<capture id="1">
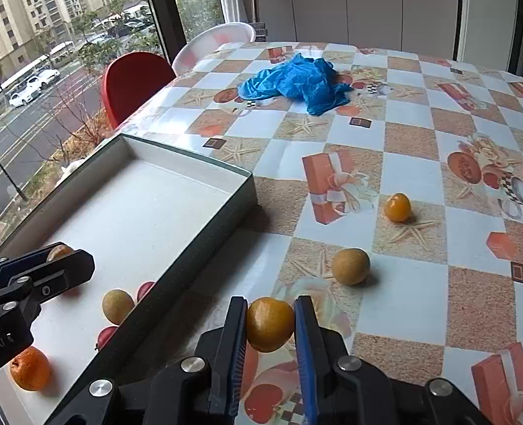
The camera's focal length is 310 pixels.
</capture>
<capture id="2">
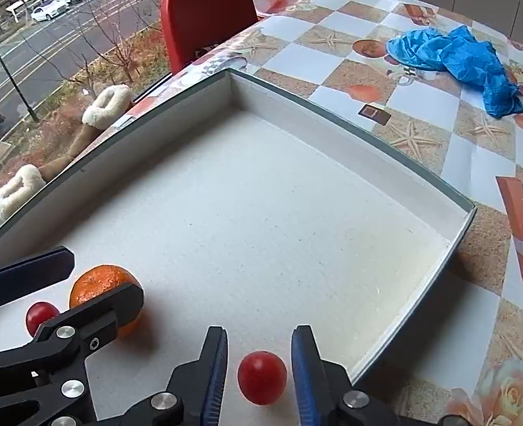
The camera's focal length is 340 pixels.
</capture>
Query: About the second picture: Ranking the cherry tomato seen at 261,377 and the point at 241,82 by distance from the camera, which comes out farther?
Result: The point at 241,82.
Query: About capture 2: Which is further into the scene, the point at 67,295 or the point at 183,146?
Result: The point at 183,146.
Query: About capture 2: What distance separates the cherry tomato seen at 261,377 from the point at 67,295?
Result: 0.134 m.
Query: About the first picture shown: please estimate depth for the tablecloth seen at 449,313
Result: 0.175 m.
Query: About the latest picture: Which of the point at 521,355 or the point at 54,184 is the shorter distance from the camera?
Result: The point at 521,355.
